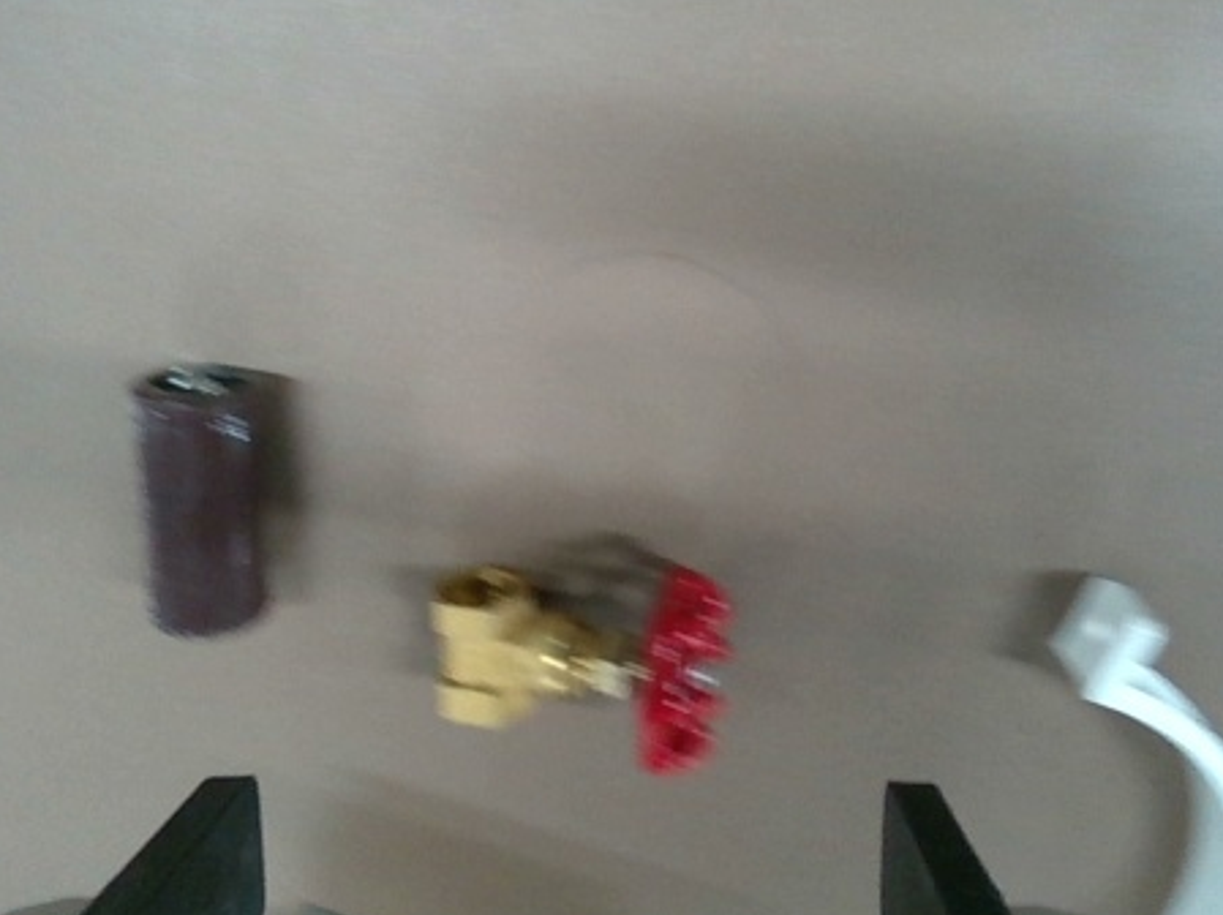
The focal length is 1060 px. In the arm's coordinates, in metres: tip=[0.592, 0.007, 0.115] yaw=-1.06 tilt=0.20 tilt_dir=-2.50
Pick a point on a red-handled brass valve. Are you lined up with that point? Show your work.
Red-handled brass valve: at (589, 654)
Where the gripper would land: (586, 544)
Offset right in the picture: about 0.000 m
Offset up in the picture: about -0.020 m
Picture right, in the arm's axes = (cos(yaw), sin(yaw)) = (cos(-1.06), sin(-1.06)) = (0.489, -0.872)
Picture up, in the arm's axes = (-sin(yaw), cos(yaw)) = (0.872, 0.489)
Move = offset right * picture right + offset up * picture up = 0.000 * (0.489, -0.872) + (-0.020) * (0.872, 0.489) = (-0.017, -0.010) m
Goal = tip + move = (0.592, 0.007) + (-0.017, -0.010) = (0.575, -0.003) m
Length of the move = sqrt((-0.017)^2 + (-0.010)^2) = 0.01972 m
Lined up (within 0.02 m)? 0.01972 < 0.02, so yes
